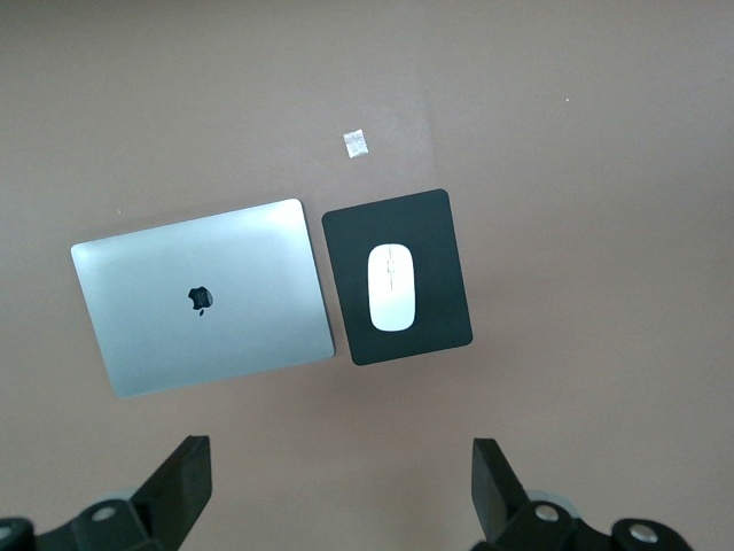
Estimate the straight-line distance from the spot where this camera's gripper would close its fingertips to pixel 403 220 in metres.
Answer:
0.426

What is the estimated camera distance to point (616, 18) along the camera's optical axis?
20.66 inches

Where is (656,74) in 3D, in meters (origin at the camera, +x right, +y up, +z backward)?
(0.347, 0.250, -0.534)

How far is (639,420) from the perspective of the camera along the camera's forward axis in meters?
0.603

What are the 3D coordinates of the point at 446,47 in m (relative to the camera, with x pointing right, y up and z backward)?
(0.092, 0.280, -0.532)

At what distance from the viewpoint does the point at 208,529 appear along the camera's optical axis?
0.634 metres

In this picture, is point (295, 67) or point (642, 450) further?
point (642, 450)

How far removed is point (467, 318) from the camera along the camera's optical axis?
583 mm

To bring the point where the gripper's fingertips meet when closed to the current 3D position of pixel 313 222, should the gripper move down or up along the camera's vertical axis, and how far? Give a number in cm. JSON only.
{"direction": "up", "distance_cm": 13.6}

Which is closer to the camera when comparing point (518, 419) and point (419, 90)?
point (419, 90)

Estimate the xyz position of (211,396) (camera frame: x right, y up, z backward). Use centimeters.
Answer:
(-21.6, -15.8, -60.3)

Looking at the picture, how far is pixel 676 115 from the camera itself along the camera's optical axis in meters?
0.541

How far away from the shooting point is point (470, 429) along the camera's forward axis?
607 millimetres

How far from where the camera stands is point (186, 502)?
0.431ft

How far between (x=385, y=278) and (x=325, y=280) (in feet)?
0.260

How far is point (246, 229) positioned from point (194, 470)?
17.84 inches

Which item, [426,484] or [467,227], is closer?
[467,227]

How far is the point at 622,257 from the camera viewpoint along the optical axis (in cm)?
56.9

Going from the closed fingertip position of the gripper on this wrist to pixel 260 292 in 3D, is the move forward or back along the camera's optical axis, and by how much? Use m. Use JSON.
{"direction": "forward", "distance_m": 0.409}

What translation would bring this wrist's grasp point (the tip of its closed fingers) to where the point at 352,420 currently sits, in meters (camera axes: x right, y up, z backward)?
(-0.014, -0.129, -0.442)

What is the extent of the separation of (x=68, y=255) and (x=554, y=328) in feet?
2.114

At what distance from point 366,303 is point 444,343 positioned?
11.6cm

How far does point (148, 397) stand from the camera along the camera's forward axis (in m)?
0.604

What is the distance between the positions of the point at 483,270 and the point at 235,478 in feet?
1.464

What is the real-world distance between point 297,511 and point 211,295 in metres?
0.330
